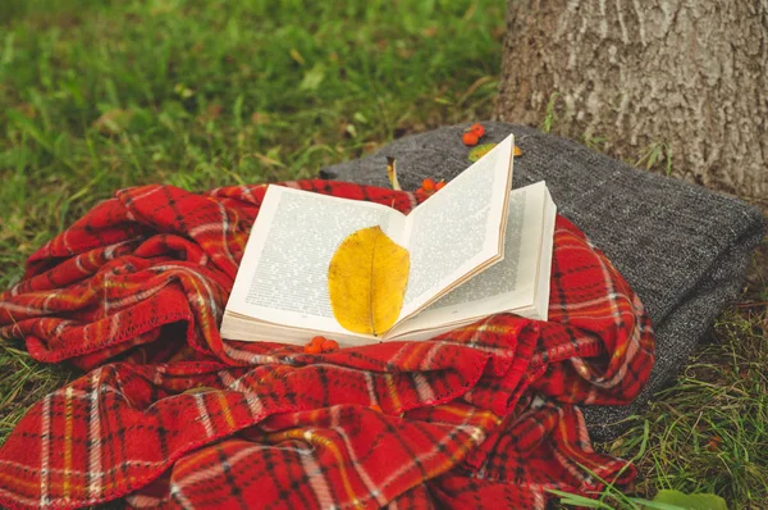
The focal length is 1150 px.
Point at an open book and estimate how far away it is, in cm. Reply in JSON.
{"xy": [439, 241], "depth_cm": 94.6}
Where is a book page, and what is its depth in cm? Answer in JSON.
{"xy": [458, 227], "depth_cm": 93.4}
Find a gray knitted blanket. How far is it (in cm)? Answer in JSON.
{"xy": [620, 222], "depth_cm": 105.4}
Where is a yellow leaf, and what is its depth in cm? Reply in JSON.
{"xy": [368, 281], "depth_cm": 96.9}
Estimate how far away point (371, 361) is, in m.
0.90
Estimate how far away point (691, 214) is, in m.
1.04
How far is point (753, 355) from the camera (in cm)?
99.8
